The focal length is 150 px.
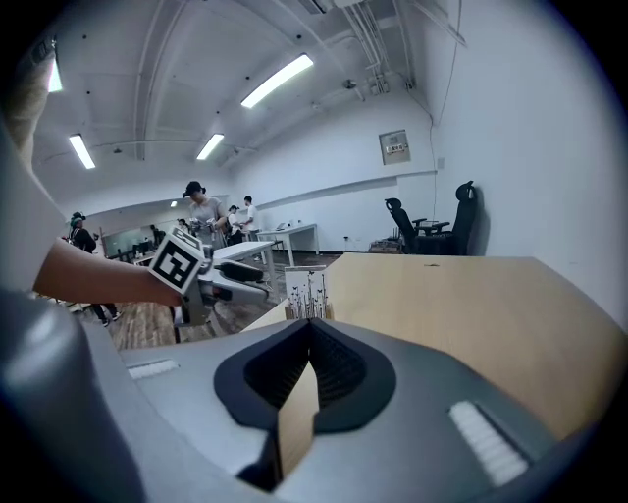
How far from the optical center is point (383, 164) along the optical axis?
214.6cm

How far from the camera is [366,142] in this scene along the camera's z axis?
7.098 ft

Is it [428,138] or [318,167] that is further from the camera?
[318,167]

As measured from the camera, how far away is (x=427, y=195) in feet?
6.267

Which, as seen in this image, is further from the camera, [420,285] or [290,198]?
[290,198]

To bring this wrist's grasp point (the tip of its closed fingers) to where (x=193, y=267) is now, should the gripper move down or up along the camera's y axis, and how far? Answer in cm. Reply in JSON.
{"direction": "up", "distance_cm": 2.5}

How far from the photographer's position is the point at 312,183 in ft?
9.854

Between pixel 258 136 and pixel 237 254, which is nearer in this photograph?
pixel 237 254

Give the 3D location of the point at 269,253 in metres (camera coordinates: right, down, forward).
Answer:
(-0.447, 0.076, 1.580)

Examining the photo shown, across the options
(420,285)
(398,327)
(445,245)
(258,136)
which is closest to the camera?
(398,327)

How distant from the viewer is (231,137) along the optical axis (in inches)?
115.47

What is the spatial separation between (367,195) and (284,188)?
1.984 metres

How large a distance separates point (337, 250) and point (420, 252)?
205.2 cm

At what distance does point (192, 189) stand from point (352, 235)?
2730 mm

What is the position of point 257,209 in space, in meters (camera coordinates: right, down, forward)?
(-1.631, -1.147, 4.371)

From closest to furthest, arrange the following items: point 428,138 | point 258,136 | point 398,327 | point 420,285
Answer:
1. point 398,327
2. point 420,285
3. point 428,138
4. point 258,136

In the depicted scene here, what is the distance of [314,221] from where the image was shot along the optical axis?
3.357 metres

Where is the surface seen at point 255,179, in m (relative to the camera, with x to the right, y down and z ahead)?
(-1.581, -1.950, 3.934)

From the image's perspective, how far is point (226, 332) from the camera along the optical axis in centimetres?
126.0

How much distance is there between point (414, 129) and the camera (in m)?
1.665

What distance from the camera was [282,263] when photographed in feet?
10.206

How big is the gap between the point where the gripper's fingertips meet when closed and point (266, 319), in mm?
297

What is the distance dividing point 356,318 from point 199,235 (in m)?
1.927

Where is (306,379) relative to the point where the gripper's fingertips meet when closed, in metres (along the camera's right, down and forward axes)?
(0.000, 0.170, 0.094)

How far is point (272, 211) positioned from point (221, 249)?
2571 millimetres

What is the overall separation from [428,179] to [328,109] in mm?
2225

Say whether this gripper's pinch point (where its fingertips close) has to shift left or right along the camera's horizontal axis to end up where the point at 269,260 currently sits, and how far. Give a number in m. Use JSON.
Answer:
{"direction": "left", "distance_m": 0.443}
